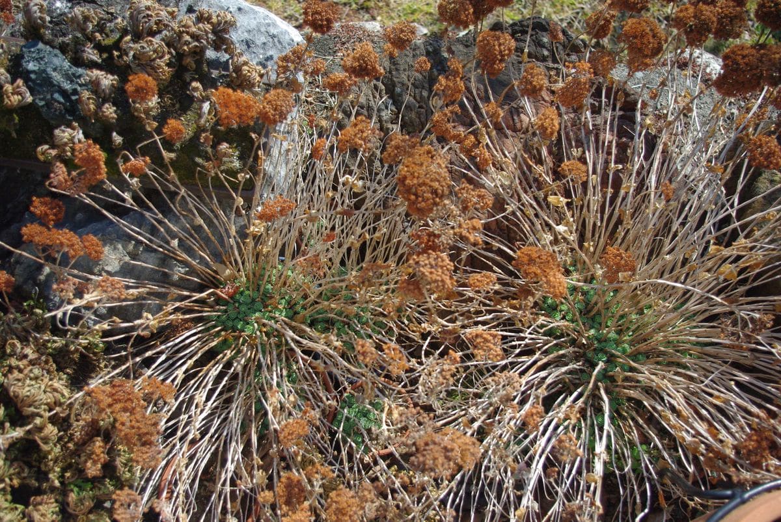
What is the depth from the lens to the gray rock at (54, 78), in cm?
82.1
